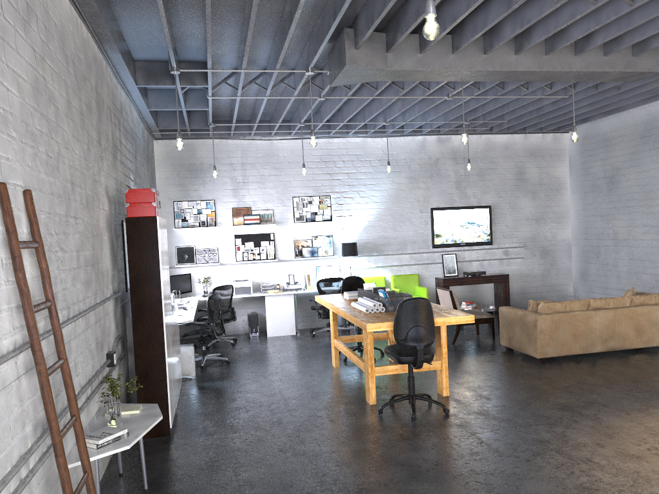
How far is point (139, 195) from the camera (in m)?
5.242
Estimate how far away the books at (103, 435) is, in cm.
371.6
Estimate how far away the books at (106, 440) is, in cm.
372.7
